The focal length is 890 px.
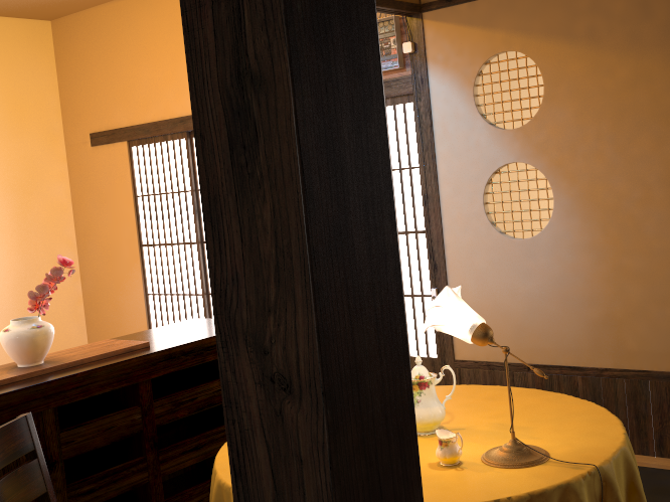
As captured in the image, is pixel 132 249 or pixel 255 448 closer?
pixel 255 448

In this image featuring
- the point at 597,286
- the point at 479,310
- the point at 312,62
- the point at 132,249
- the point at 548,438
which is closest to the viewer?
the point at 312,62

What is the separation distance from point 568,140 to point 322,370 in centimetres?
419

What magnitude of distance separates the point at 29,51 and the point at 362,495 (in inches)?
279

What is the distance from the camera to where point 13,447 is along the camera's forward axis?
253cm

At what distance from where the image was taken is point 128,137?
678 cm

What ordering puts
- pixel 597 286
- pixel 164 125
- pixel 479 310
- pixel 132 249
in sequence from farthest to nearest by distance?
pixel 132 249
pixel 164 125
pixel 479 310
pixel 597 286

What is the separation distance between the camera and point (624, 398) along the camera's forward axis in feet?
15.0

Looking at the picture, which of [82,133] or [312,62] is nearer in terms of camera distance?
[312,62]

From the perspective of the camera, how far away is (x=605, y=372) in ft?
15.1

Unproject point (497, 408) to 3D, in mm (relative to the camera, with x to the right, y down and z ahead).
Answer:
(568, 551, 3128)

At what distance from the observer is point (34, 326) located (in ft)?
10.4

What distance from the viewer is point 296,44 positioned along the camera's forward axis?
62 centimetres

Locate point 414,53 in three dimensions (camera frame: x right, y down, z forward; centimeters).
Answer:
(46, -113, 509)

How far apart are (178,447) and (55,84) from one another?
4.65 metres

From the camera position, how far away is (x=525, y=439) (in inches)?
109

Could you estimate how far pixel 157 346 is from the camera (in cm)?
348

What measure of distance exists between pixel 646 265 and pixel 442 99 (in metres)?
1.46

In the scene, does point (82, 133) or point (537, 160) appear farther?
point (82, 133)

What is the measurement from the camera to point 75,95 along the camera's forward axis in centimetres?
714

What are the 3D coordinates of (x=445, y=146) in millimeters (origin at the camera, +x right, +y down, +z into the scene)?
(627, -595, 5052)

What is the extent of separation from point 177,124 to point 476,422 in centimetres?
406

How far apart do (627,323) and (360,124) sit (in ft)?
13.6
